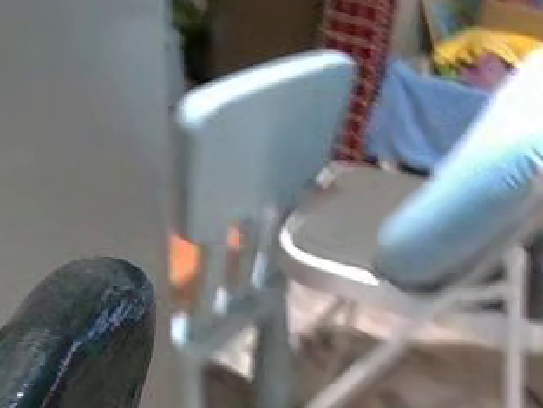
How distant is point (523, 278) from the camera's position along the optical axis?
2.676 ft

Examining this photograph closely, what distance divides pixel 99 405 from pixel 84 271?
0.054 ft

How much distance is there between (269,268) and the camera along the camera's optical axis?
3.410 feet

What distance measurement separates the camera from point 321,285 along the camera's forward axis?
91.2 cm

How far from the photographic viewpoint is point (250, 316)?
1.029 metres

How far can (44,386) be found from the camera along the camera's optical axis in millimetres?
68

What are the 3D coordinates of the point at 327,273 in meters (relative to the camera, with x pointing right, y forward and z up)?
(0.072, 0.898, -0.090)

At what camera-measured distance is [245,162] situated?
0.856 m

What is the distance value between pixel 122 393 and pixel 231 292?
91.3cm

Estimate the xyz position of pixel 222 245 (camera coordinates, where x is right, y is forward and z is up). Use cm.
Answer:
(-6.0, 89.2, -5.4)

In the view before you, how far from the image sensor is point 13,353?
0.071 meters

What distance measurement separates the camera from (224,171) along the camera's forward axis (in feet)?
2.689

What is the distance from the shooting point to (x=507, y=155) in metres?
0.751

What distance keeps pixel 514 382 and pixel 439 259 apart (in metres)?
0.205

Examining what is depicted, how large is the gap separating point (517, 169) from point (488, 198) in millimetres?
44

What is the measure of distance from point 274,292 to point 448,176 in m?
0.356

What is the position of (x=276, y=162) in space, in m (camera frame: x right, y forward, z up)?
(0.008, 0.921, 0.052)
